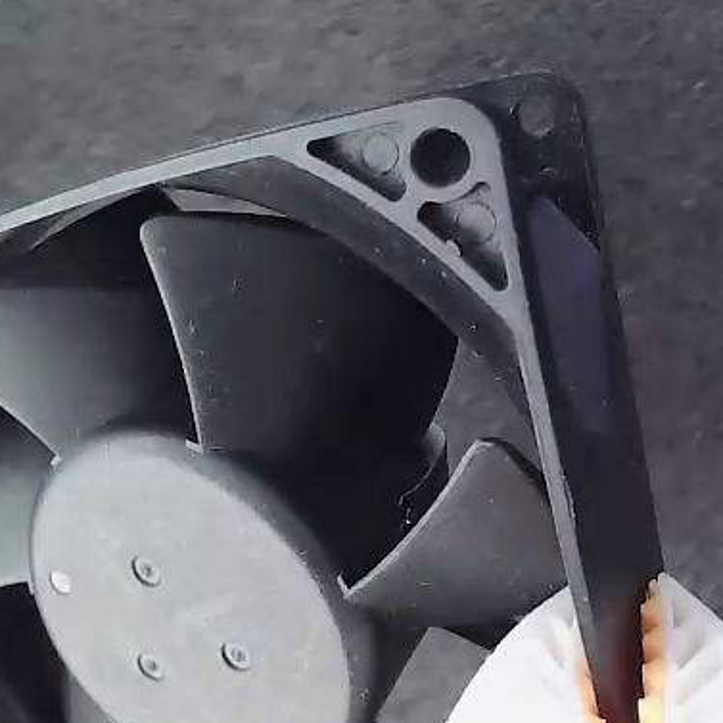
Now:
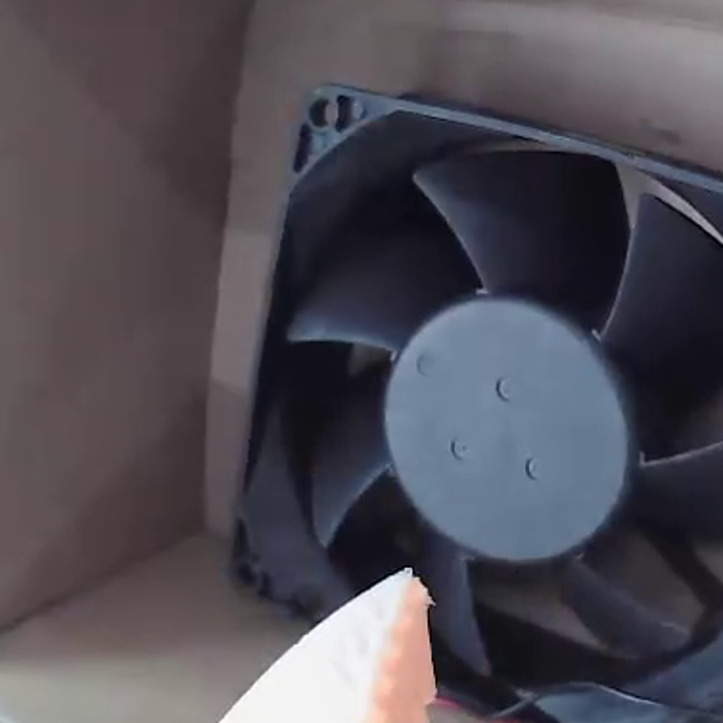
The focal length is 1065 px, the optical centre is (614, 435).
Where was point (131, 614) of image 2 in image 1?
out of view
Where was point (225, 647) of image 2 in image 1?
out of view
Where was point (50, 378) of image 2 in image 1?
out of view
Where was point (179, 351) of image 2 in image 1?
out of view
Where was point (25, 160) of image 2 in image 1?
out of view
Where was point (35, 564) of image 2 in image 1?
out of view
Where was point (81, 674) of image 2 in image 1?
out of view
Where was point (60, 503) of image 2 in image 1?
out of view
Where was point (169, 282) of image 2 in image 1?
out of view
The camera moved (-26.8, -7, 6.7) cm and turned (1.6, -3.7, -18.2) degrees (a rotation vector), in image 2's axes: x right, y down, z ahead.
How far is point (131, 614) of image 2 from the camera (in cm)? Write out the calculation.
In image 1: out of view, so can't triangulate
Estimated depth: about 17.9 cm
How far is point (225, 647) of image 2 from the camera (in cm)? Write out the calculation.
In image 1: out of view, so can't triangulate
Estimated depth: about 17.7 cm
